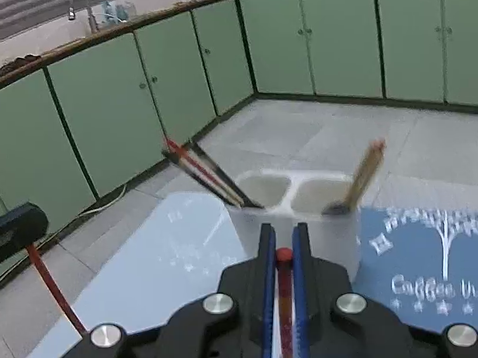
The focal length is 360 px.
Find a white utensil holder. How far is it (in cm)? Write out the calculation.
Location: (293, 198)
Edges: (232, 222), (358, 227)
Size in pixels = √((358 − 232)² + (227 − 222)²) = 126 px
Real size ≈ 14.3 cm
Depth = focal length × real size ÷ size in pixels = 360 × 14.3 ÷ 126 = 40.9 cm
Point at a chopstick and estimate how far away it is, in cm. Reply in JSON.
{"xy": [247, 201], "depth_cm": 39.2}
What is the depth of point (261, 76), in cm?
247.2
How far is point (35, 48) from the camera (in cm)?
162.8
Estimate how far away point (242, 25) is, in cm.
232.9
